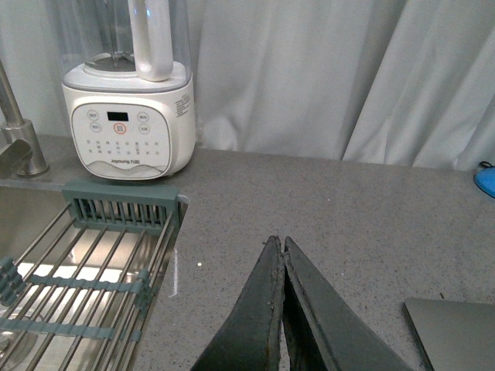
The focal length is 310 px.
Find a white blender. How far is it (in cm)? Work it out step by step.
Pixel: (129, 98)
Opposite edges: (64, 92), (191, 82)
Size in the image = √((191 - 64)² + (92 - 82)²) = 127 px
Actual size ≈ 19.1 cm
Depth = focal length · actual size / size in the image = 310 · 19.1 / 127 = 46.6 cm
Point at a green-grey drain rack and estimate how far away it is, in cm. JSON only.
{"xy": [104, 206], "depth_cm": 54.4}
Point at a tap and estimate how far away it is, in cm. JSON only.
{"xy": [21, 158], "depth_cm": 52.2}
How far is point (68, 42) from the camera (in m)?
0.562
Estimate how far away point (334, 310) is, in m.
0.067
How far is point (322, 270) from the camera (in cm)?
41.3
